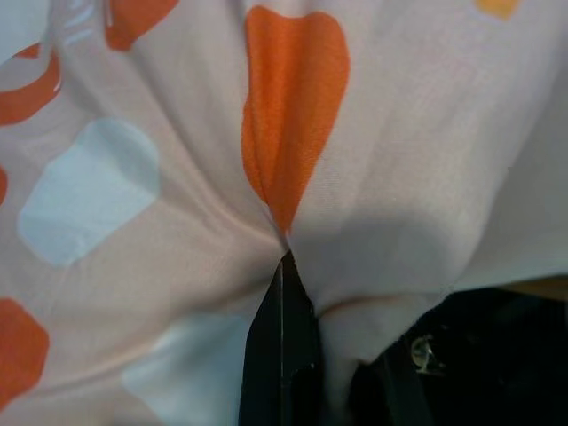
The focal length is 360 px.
Query: camera to the spot at (352, 413) longer than camera to the spot at (207, 20)? (Y/N)
Result: N
Query: What's the extra depth of the spot at (217, 295) beyond the spot at (332, 374), in centimeters? Roughly is fine.
Result: 4
Query: From where the camera sits, does the spot at (429, 200) lie nearer than the spot at (92, 292)? (Y/N)
Result: Y
Query: From the camera, how far is the spot at (93, 98), in centimeters? Roughly is fine.
Result: 11
